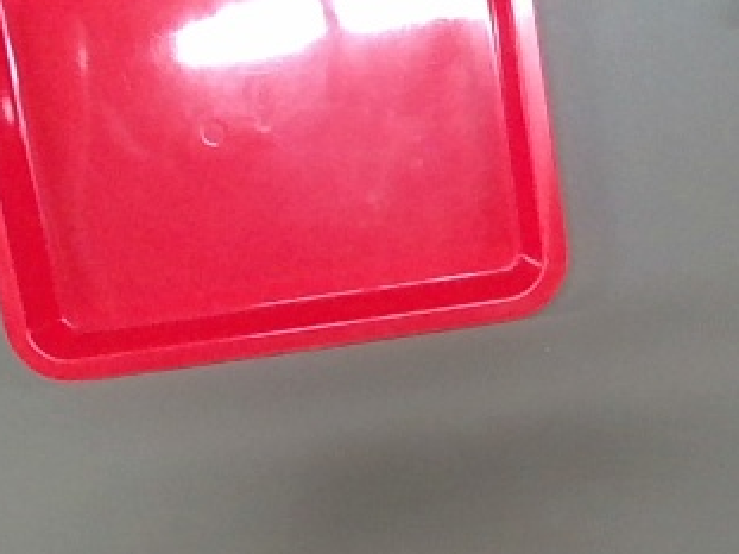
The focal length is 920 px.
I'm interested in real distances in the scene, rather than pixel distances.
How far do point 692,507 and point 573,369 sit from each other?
0.118 metres

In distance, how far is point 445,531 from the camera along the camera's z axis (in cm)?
58.2

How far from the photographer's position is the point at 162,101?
1.820 feet

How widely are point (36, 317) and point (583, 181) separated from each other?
336 mm

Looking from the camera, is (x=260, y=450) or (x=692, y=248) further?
(x=260, y=450)

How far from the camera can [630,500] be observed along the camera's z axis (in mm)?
571

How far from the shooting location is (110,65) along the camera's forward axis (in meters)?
0.554

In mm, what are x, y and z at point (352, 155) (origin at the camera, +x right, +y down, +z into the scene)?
(-9, -72, 552)

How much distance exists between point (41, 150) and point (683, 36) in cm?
38.7

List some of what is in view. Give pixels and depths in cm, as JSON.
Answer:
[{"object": "red tray", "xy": [245, 112], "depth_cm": 55.2}]

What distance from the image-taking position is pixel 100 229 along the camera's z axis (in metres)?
0.569

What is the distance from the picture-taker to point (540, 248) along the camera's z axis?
1.735ft

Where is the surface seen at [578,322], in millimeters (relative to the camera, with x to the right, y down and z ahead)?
(129, 28, 558)

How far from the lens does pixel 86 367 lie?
55.6 centimetres

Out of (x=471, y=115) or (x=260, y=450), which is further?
(x=260, y=450)

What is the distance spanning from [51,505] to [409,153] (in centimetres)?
31.8

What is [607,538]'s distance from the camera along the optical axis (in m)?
0.576
